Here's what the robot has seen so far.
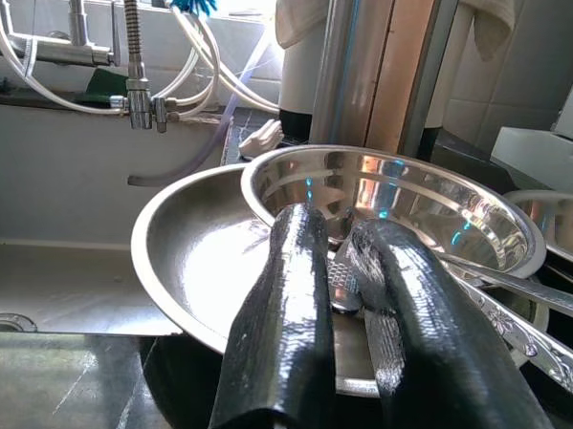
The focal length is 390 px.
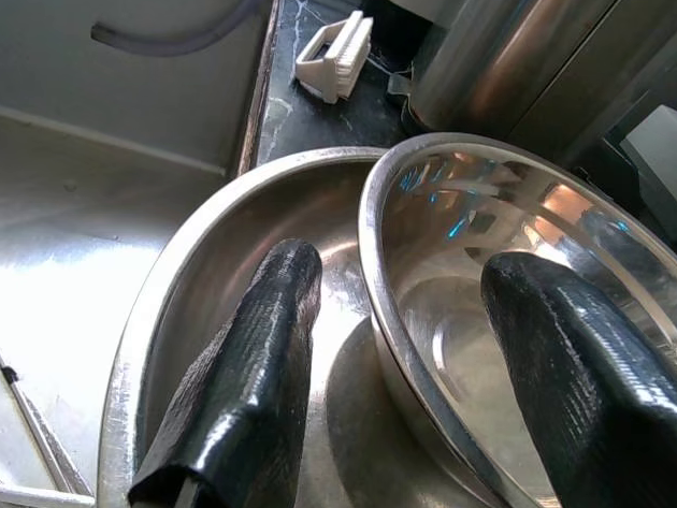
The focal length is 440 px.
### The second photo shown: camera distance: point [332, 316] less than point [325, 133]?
Yep.

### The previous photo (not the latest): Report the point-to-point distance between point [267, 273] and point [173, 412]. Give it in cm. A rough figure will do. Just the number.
10

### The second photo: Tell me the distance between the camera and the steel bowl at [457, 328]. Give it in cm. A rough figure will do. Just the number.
16

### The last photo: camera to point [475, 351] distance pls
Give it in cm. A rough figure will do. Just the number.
15

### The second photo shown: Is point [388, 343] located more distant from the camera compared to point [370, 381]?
Nope.

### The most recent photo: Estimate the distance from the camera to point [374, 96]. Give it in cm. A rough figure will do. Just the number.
27

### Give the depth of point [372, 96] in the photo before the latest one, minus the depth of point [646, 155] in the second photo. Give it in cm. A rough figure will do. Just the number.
-9

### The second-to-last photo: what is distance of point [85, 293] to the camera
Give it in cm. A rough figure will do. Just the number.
53

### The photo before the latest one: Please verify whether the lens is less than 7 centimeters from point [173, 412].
Nope.

